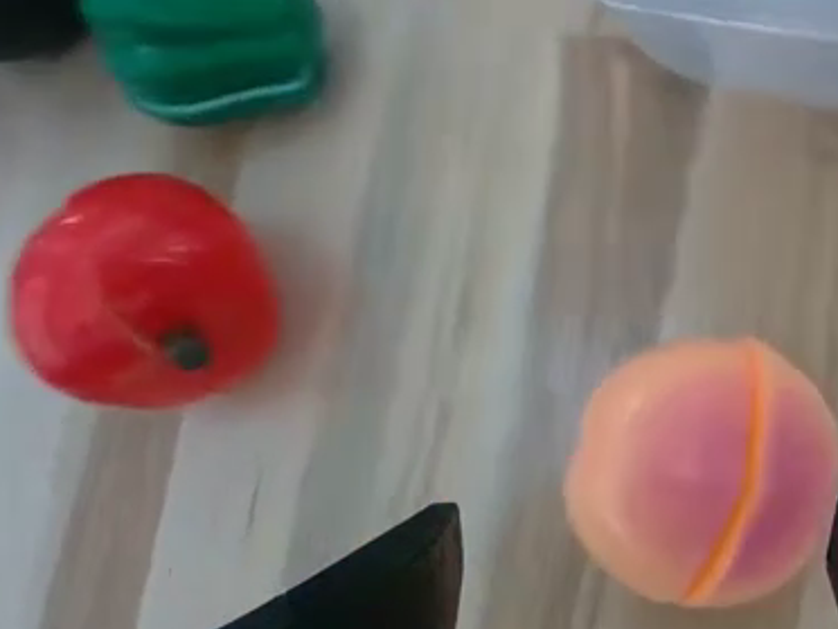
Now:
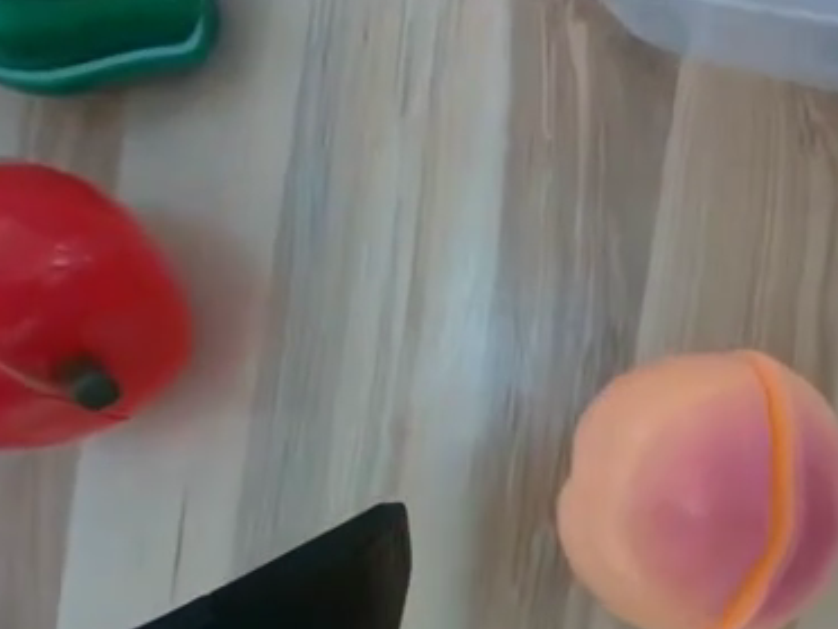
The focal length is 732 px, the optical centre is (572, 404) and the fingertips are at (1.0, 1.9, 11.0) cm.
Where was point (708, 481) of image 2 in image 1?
[692, 450]
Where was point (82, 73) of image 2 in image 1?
[212, 106]
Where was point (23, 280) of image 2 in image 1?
[145, 262]
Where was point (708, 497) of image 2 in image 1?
[691, 465]
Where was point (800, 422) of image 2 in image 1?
[778, 397]
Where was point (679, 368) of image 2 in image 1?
[677, 350]
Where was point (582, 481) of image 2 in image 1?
[586, 451]
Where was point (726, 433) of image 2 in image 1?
[709, 405]
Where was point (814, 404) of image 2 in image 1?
[800, 389]
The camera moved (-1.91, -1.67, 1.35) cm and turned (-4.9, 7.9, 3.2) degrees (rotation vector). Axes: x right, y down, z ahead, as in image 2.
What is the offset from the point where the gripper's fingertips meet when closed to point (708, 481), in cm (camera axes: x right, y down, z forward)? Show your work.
Same point in image 1: (692, 450)
Lens distortion: small
Corrected for the turn = (692, 450) rotated by (4.9, -7.9, -3.2) degrees = (591, 383)
Disparity in x = 591 - 708 = -117 px
Pixels from centre = 591 - 572 = 19 px
Depth = (focal length * move right - pixels from centre * move ahead) / disparity = (732 * (-1.91) - 19 * 1.35) / (-117) = (-1398.12 - 25.65) / (-117) = -1423.77 / (-117) = 12.2 cm
Right of the camera = (x - centre x) * depth / focal length = (708 - 572) * 12.2 / 732 = 2.3 cm
Down from the camera = (y - centre y) * depth / focal length = (481 - 404) * 12.2 / 732 = 1.3 cm
From the fingertips = (right, down, depth) - fingertips = (2.3, 1.3, 12.2) - (1.0, 1.9, 11.0) = (1.3, -0.6, 1.2) cm
Between the fingers? maybe
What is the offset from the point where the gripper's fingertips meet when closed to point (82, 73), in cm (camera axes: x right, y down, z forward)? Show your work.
Same point in image 1: (212, 106)
Lens distortion: small
Corrected for the turn = (212, 106) rotated by (4.9, -7.9, -3.2) degrees = (37, 27)
Disparity in y = 27 - 73 = -46 px
Pixels from centre = 27 - 404 = -377 px
Depth = (focal length * move down - pixels from centre * move ahead) / disparity = (732 * (-1.67) - (-377) * 1.35) / (-46) = (-1222.44 - (-508.95)) / (-46) = -713.49 / (-46) = 15.5 cm
Right of the camera ~ -10.5 cm
Down from the camera ~ -7.1 cm
From the fingertips = (right, down, depth) - fingertips = (-10.5, -7.1, 15.5) - (1.0, 1.9, 11.0) = (-11.5, -9.0, 4.5) cm
Between the fingers? no
